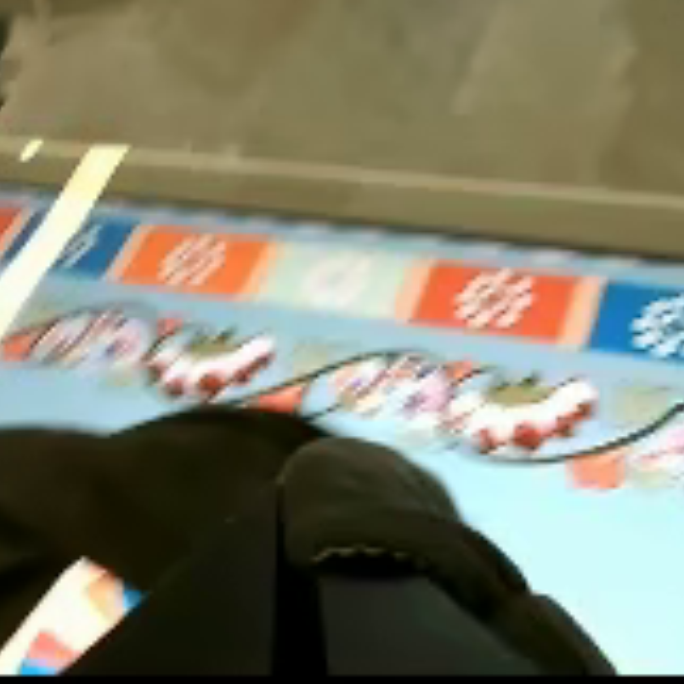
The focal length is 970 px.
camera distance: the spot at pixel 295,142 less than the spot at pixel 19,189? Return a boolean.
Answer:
false
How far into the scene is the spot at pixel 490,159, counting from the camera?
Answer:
2224 mm
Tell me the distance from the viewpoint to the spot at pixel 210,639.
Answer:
107 mm
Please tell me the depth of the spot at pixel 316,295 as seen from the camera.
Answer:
904 mm
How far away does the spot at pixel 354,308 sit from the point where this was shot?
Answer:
887 mm
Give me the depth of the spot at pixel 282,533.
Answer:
142 mm
